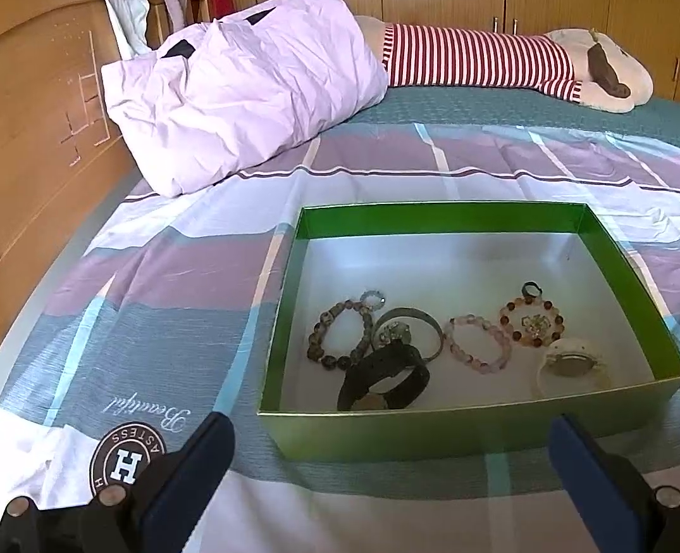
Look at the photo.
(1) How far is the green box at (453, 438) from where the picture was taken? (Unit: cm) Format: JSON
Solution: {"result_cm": 21.2}
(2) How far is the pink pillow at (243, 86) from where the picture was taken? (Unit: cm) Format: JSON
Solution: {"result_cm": 55.9}
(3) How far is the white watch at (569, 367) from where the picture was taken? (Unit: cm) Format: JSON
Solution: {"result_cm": 25.3}
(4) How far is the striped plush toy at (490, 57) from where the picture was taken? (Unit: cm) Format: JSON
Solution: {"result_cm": 84.8}
